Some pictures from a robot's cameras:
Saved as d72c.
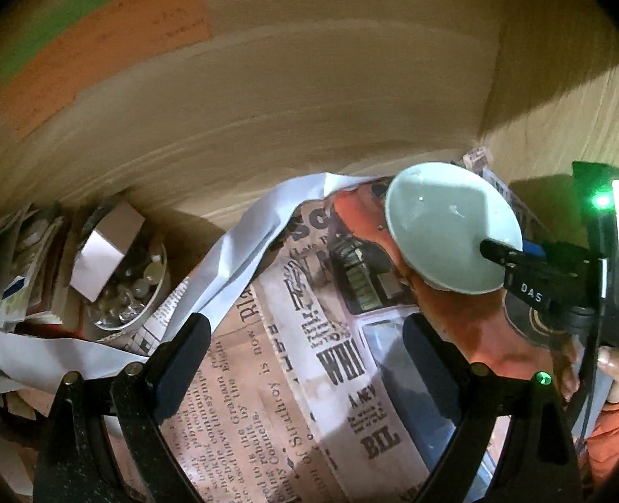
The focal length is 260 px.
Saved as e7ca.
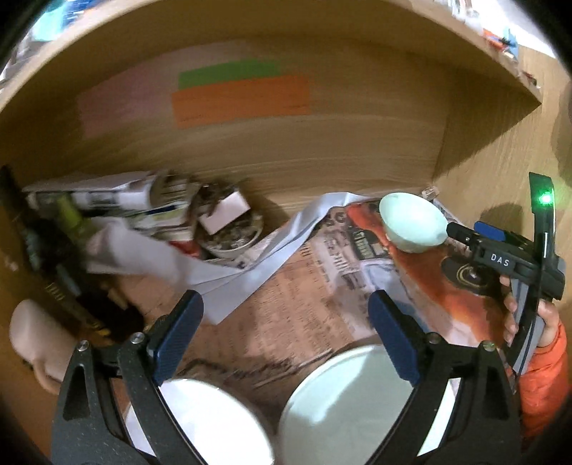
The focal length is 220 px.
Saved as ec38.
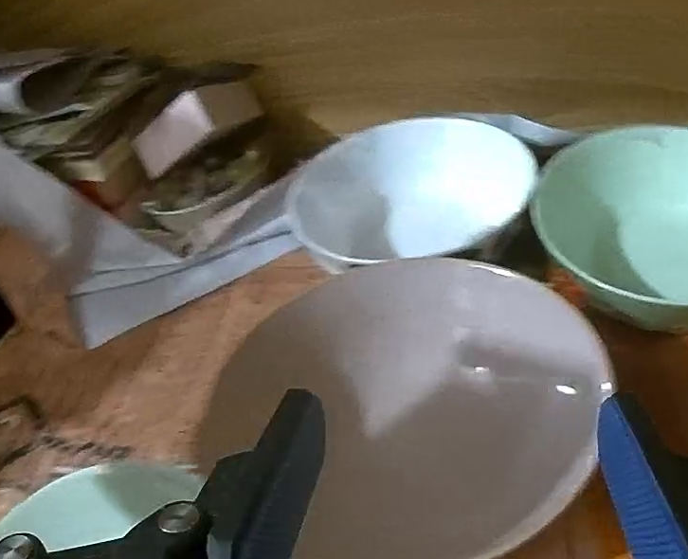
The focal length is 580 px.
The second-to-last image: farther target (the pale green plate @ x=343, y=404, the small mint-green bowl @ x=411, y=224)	small mint-green bowl
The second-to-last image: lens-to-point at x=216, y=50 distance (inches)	8.4
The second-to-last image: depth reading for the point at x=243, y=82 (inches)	10.1
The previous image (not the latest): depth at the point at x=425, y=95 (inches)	11.7
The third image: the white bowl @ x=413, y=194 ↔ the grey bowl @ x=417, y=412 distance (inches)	6.6
